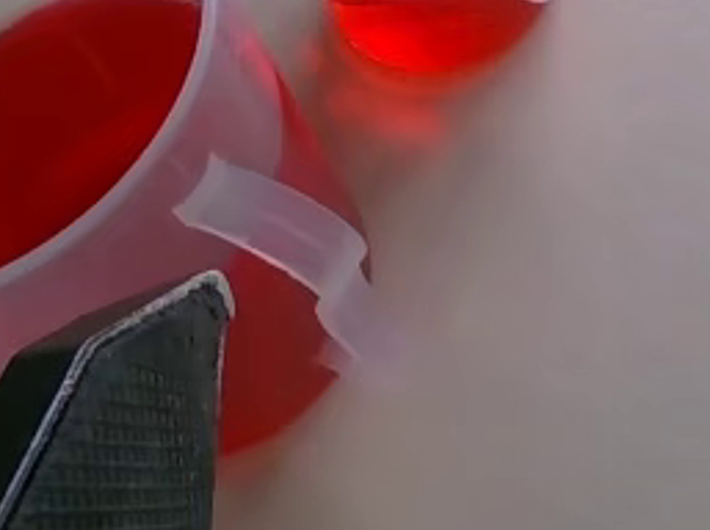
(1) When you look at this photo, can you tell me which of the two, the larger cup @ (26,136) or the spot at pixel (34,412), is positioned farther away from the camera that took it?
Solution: larger cup @ (26,136)
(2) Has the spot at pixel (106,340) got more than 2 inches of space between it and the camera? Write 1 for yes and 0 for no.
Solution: 1
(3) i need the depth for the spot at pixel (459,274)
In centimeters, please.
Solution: 24.1
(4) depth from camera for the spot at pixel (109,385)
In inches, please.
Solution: 3.2
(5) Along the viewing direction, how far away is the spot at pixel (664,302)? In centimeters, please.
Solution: 22.6
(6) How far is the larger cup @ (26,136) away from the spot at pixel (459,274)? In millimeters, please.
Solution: 95
